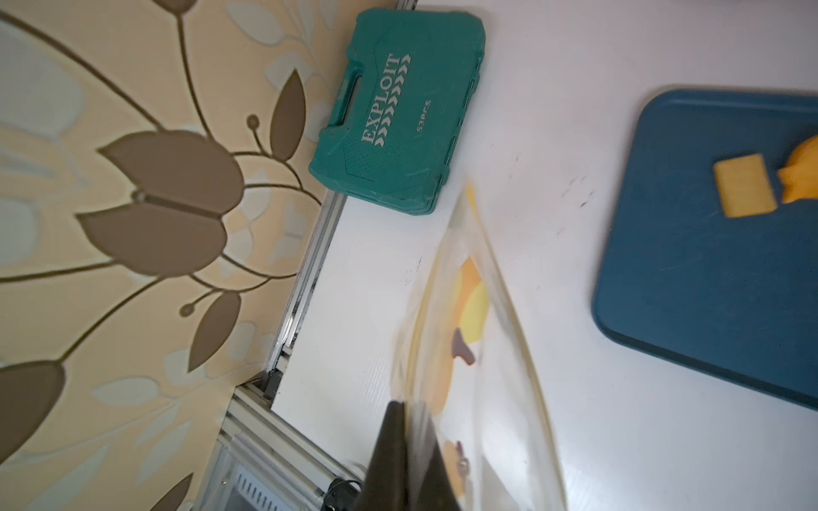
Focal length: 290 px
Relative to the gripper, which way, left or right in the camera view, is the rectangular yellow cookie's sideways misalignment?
right
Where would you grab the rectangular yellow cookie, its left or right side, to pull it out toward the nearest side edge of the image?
right
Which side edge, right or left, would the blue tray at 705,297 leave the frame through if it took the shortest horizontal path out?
right
